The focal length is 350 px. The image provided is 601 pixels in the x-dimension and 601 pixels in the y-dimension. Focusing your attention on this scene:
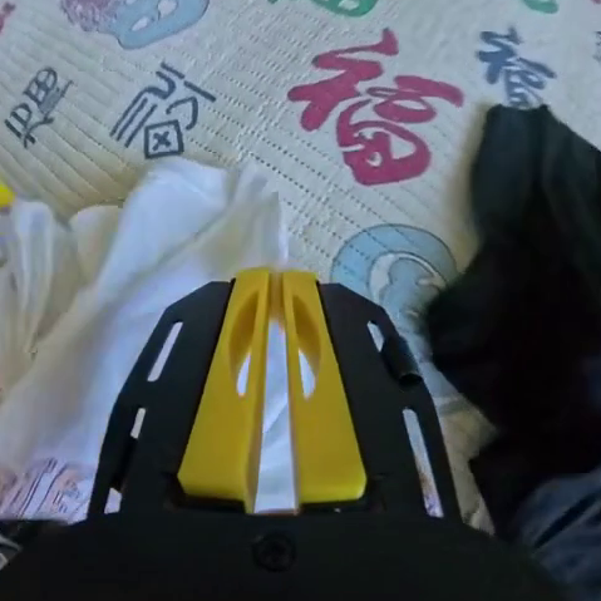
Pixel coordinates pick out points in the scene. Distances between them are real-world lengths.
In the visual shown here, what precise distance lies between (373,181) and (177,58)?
0.20 meters

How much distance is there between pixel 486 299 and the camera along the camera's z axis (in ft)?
0.76

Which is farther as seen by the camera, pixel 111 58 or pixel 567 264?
pixel 111 58

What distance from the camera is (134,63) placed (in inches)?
9.52

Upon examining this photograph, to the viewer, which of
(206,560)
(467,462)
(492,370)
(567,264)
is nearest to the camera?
(206,560)

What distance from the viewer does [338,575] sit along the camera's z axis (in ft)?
0.14

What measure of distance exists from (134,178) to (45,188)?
9.0 cm

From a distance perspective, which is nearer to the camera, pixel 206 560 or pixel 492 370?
pixel 206 560

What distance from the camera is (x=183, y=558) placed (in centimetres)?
4.4

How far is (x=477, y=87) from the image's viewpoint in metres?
0.25

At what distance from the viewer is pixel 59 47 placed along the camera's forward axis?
9.41 inches

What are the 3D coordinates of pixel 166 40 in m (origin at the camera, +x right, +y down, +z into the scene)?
(-0.115, -0.225, 0.242)

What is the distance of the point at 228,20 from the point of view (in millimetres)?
243

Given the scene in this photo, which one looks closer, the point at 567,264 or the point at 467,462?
the point at 567,264

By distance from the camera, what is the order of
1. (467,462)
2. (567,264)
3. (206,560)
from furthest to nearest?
(467,462) > (567,264) > (206,560)

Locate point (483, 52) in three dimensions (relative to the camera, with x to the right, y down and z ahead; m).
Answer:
(0.170, -0.221, 0.247)

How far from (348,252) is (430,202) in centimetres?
7.6

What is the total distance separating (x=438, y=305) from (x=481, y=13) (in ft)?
0.94

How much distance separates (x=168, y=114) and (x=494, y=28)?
315mm

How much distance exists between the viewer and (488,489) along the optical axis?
0.25 meters

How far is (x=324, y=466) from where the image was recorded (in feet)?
0.21

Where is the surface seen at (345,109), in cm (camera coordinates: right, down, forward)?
(3.6, -14.6, 24.7)

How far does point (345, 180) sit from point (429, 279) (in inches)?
3.81
